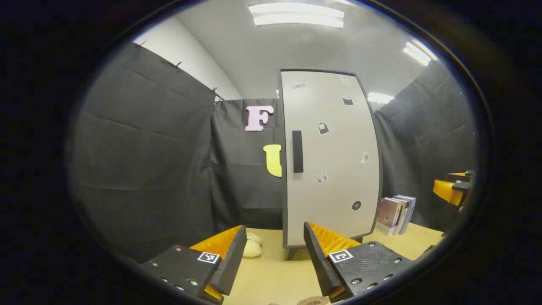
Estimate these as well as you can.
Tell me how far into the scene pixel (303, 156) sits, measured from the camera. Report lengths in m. 0.475 m.
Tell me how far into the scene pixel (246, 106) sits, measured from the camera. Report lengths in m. 1.428 m.
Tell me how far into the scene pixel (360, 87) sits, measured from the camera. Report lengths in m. 0.494 m.
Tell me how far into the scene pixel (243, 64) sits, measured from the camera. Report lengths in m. 2.354 m.
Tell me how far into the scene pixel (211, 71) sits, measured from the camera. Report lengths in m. 1.955 m.
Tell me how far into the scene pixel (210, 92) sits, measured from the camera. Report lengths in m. 1.415 m.
